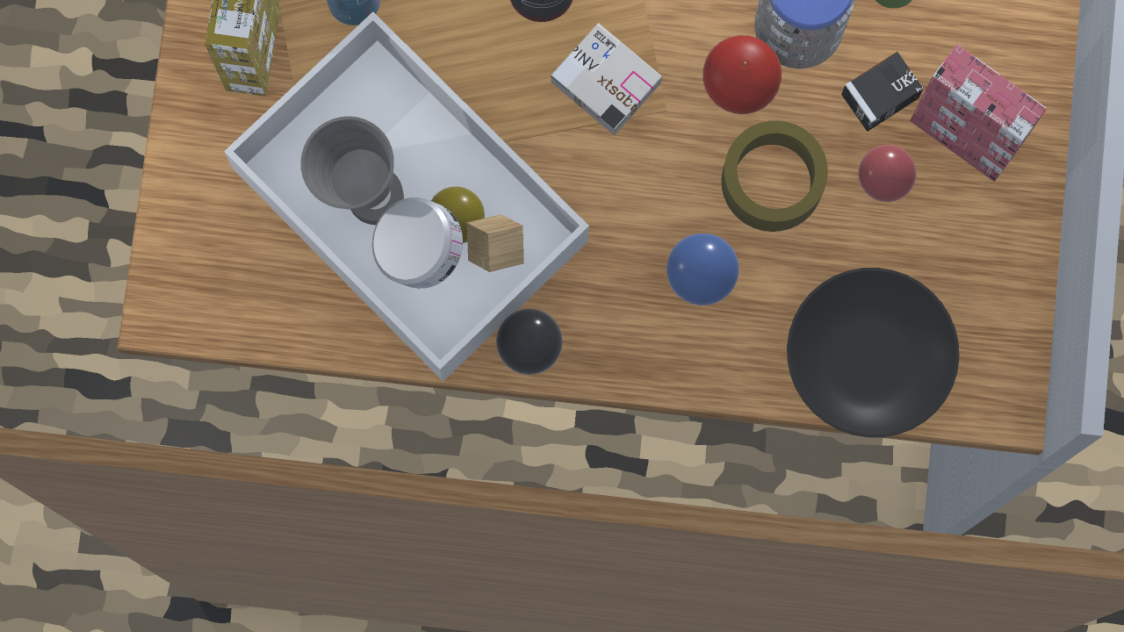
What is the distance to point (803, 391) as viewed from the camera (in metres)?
2.728

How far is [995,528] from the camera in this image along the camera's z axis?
3656 mm

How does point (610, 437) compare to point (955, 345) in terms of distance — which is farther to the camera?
point (610, 437)

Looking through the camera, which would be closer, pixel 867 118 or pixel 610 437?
pixel 867 118

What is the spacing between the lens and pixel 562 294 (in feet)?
9.110

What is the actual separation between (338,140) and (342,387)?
0.990 metres

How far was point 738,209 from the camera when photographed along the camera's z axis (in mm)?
2760

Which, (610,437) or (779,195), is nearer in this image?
(779,195)

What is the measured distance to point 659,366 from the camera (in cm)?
276.4

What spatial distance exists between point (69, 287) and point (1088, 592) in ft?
5.970

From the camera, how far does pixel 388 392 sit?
145.08 inches

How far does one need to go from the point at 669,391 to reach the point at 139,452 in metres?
0.747

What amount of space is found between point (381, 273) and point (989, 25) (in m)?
0.659

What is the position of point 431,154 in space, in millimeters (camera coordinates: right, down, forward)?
(-130, -160, 2796)

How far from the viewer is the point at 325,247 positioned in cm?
270.6

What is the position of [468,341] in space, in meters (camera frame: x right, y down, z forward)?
(-0.089, 0.025, 2.690)

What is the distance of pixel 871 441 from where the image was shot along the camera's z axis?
367.6cm
